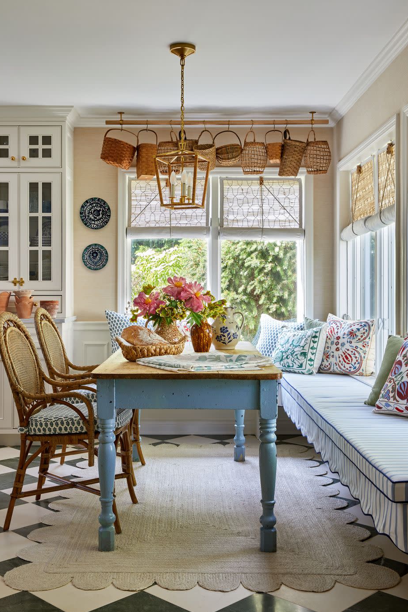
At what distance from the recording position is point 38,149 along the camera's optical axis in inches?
188

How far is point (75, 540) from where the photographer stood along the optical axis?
2715 mm

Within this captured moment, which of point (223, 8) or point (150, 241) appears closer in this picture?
point (223, 8)

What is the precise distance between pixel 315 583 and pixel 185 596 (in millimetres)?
513

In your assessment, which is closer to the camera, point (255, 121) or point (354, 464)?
point (354, 464)

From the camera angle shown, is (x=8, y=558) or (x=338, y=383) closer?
(x=8, y=558)

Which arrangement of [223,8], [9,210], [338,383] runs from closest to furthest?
[223,8] → [338,383] → [9,210]

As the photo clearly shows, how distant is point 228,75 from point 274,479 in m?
2.81

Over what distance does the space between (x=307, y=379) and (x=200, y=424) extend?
1147 millimetres

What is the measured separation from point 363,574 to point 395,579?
13 centimetres

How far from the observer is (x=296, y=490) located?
11.1 ft

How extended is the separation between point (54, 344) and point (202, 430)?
1856 millimetres

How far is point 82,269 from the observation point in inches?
200

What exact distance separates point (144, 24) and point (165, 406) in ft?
7.01

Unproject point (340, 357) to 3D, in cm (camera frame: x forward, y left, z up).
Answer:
(435, -102, -39)

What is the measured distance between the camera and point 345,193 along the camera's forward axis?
16.3ft

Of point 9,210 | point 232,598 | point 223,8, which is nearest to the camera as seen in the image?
point 232,598

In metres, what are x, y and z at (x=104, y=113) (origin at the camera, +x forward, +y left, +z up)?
(4.93, 0.85, 1.64)

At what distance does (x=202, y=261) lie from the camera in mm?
5190

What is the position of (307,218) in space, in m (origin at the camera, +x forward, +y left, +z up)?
(5.14, -0.92, 0.78)

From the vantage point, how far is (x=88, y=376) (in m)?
3.19

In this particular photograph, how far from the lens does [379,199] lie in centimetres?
416

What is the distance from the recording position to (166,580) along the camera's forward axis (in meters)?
2.34
